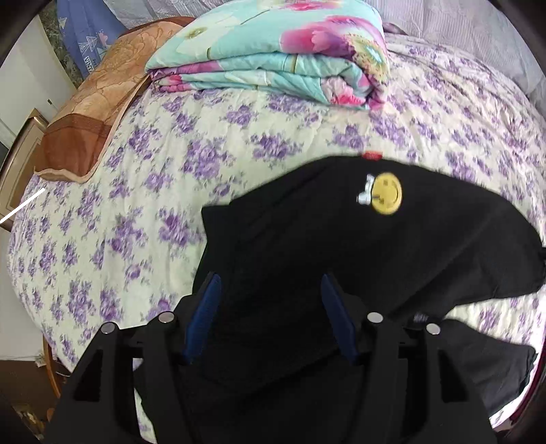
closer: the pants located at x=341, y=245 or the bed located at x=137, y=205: the pants
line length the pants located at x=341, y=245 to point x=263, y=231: 7.5 centimetres
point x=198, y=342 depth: 7.3 centimetres
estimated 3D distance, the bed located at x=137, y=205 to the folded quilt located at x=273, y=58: 28.5 centimetres
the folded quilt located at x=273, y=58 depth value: 24.0 centimetres
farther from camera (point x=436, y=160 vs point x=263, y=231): point x=436, y=160
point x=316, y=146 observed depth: 25.1 centimetres
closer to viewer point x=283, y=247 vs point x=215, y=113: point x=283, y=247
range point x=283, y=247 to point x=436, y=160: 28.2 centimetres
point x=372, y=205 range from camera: 19.7 centimetres
